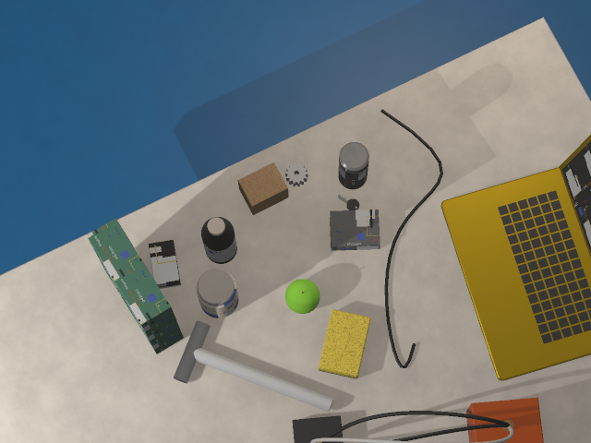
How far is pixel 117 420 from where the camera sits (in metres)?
3.089

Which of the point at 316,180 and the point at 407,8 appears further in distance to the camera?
the point at 407,8

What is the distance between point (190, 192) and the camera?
3.190 metres

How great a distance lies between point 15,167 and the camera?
4118 millimetres

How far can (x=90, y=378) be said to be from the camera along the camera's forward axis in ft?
10.195

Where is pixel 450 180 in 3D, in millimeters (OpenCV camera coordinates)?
(284, -75, 3190)

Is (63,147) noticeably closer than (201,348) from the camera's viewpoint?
No

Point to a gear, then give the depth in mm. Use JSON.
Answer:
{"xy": [296, 171], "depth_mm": 3178}

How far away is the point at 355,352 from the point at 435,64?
1264 millimetres

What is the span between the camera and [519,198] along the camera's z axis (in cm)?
316.8

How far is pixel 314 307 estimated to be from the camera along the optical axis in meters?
3.099

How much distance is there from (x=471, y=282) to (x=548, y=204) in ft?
0.672

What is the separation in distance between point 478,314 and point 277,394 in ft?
1.272

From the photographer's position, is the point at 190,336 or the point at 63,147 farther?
the point at 63,147

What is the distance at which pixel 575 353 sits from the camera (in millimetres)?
3097

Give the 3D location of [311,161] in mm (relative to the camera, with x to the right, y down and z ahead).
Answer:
(30, -111, 3202)

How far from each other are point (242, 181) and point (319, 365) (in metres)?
0.359

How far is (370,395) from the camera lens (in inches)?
121.84
